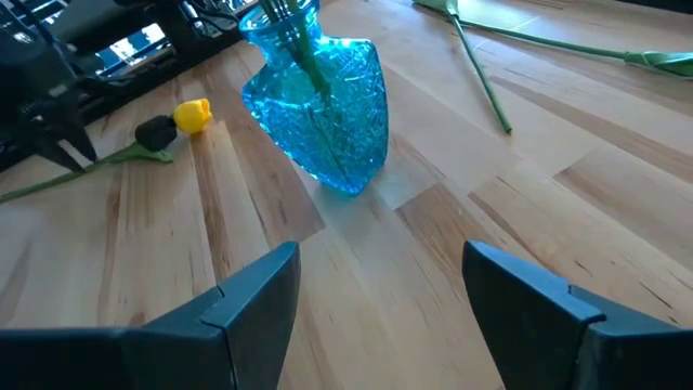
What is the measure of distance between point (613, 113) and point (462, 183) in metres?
0.111

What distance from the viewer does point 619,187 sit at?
19.8 centimetres

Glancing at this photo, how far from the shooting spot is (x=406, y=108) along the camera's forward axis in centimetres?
30.8

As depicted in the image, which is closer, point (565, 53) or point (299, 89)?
point (299, 89)

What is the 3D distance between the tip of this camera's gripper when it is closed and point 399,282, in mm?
101

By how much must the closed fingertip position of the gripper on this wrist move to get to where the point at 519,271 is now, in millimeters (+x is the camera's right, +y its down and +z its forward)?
(28, -1, -28)

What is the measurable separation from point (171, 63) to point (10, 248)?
1.068 feet

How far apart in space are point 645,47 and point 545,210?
0.172 metres

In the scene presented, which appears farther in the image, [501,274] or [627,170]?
[627,170]

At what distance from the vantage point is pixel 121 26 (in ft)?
2.616

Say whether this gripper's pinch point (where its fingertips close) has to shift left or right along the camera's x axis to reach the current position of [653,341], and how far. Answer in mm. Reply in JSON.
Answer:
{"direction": "right", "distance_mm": 29}

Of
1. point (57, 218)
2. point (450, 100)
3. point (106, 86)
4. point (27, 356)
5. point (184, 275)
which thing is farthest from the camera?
point (106, 86)

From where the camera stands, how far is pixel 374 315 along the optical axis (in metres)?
0.196

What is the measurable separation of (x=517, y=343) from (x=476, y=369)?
0.101m

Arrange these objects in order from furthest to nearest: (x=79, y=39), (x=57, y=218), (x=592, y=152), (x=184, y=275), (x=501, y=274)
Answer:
(x=79, y=39)
(x=57, y=218)
(x=184, y=275)
(x=592, y=152)
(x=501, y=274)

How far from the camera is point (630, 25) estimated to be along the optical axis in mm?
282

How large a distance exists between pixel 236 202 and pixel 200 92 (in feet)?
0.840

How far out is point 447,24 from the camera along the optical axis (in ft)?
1.247

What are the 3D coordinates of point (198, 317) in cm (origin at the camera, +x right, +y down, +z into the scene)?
(-2.8, 2.1, 6.2)

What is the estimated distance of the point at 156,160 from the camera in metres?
0.393

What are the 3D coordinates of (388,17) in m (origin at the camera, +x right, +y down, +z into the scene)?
(0.042, -0.225, 0.439)

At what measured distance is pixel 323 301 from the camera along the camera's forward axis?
212mm

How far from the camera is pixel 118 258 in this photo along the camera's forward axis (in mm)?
303

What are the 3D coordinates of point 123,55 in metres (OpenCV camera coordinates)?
(-0.409, -0.250, 0.615)

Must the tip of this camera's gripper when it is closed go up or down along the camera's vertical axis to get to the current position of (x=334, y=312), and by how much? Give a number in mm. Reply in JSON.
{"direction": "down", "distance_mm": 49}

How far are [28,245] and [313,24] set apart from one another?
1.294ft

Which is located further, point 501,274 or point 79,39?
point 79,39
